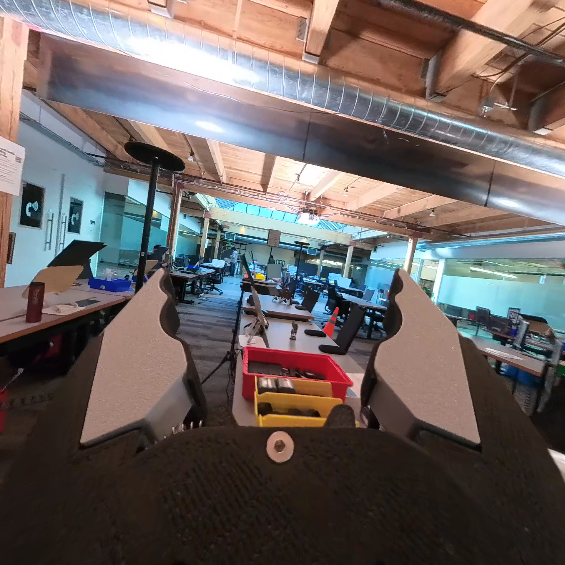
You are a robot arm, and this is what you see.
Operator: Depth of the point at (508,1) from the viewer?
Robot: ~5.3 ft.
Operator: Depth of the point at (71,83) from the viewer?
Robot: ~7.1 ft.
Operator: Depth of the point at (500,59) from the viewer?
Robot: ~7.1 ft.
